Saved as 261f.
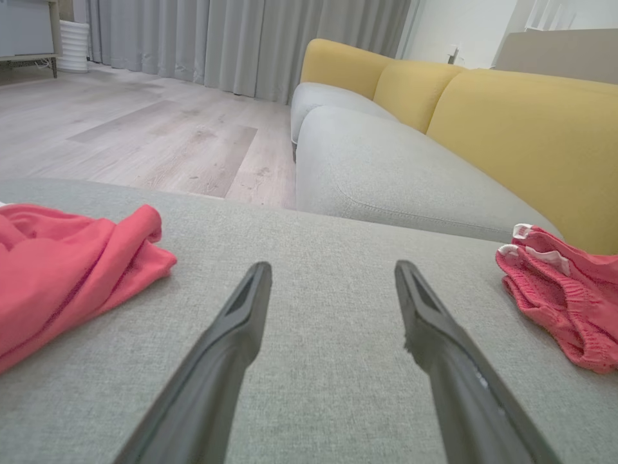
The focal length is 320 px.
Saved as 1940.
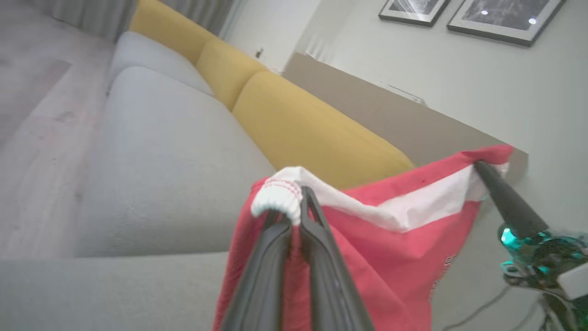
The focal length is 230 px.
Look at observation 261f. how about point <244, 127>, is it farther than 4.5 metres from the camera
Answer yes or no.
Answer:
no
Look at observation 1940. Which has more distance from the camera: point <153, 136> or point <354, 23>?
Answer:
My answer is point <354, 23>.
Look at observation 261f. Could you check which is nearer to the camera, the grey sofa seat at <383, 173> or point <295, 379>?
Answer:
Point <295, 379> is in front.
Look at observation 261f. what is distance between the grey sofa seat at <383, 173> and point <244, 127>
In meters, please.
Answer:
Somewhere around 1.8 metres.
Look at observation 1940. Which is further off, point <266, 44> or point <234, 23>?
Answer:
Point <234, 23> is further.
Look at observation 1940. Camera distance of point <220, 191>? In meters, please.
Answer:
Roughly 0.6 metres from the viewpoint.
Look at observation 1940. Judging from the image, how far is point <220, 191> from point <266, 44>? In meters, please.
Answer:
Somewhere around 1.9 metres.
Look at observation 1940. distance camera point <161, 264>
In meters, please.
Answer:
That's 0.3 metres.
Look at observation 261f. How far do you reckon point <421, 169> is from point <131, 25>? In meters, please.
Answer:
I get 3.6 metres.
